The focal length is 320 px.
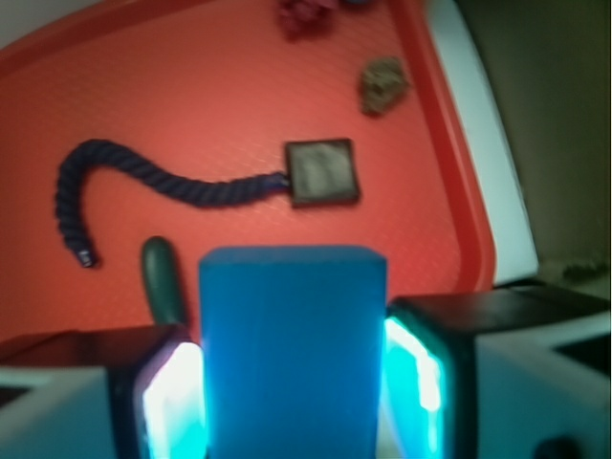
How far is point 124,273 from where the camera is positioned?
0.756 ft

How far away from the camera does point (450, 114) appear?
213mm

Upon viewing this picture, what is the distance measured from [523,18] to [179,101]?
0.247 m

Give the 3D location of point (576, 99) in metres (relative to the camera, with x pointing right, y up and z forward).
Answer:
(0.172, 0.081, 0.170)

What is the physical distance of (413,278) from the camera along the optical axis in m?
0.226

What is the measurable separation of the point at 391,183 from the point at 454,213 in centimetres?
5.0

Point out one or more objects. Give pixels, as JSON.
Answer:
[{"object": "blue block", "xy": [293, 349]}]

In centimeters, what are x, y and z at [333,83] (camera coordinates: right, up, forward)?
(3.2, 11.3, 23.3)

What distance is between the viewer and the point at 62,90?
236mm

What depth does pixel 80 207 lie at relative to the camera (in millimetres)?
232

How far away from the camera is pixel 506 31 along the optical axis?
0.204m

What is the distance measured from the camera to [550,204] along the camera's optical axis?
0.212m

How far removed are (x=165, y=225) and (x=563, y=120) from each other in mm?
279

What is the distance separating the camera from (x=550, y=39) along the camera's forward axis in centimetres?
17.3

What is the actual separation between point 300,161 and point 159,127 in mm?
113
